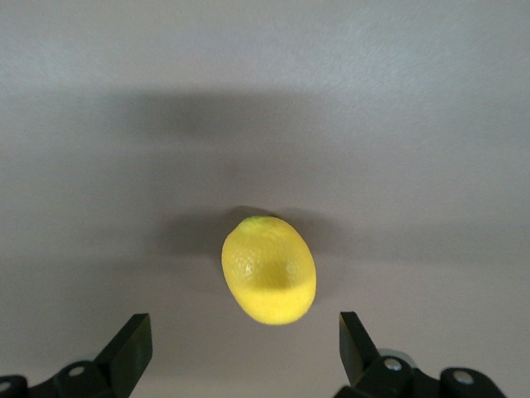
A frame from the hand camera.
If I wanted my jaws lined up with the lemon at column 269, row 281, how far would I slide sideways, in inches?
0.5 inches right
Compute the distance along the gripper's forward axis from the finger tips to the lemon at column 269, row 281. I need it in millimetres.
57 millimetres
